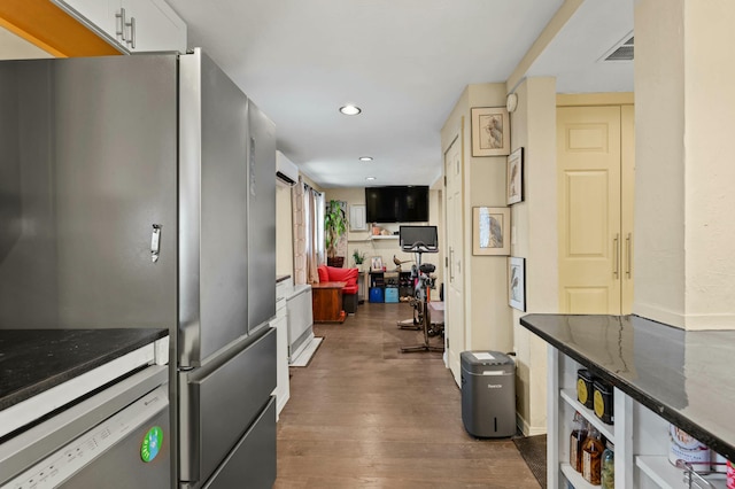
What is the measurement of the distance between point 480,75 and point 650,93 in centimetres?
140

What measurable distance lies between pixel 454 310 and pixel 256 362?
2.35 meters

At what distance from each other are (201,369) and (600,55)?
8.17ft

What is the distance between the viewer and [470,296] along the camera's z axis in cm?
271

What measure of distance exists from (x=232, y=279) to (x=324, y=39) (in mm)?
1513

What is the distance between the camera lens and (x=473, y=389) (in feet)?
7.59

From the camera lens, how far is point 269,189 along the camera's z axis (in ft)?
5.66

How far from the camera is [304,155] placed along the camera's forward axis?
189 inches

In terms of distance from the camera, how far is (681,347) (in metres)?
1.00

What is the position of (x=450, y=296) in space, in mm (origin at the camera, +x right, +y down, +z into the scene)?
(826, 518, 3600)

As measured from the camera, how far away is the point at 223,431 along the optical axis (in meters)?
1.24

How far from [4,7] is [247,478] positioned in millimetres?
1832

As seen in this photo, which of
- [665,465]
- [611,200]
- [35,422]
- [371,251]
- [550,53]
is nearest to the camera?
[35,422]

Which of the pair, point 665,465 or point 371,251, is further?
point 371,251

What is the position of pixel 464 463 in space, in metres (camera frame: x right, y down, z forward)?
(0.56, 1.26, 2.08)

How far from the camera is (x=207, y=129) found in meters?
1.14

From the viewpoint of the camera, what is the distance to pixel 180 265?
109 cm

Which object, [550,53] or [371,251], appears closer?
[550,53]

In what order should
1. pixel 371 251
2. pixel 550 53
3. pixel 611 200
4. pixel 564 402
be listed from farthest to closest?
pixel 371 251
pixel 611 200
pixel 550 53
pixel 564 402

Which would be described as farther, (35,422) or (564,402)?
(564,402)

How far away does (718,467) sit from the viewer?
2.50ft

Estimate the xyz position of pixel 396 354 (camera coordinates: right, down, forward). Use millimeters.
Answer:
(336, 1259, 4168)

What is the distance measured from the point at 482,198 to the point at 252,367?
2.00 meters
